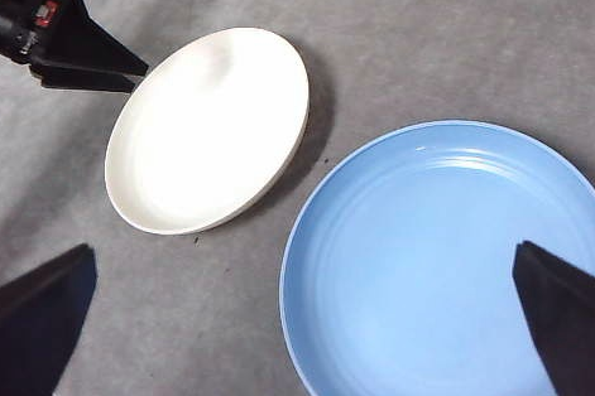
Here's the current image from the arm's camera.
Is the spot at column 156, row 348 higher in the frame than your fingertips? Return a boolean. False.
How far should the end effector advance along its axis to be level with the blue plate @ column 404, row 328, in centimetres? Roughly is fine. 17 centimetres.
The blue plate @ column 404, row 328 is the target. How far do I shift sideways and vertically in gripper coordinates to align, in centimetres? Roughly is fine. Right by 6 centimetres, down by 16 centimetres.
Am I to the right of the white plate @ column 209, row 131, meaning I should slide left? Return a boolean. True
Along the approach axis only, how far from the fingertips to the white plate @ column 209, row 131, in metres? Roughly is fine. 0.36 metres.
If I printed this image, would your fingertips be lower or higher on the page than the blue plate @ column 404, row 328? Higher.
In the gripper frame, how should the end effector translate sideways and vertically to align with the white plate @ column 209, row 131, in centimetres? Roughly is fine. Left by 8 centimetres, down by 11 centimetres.
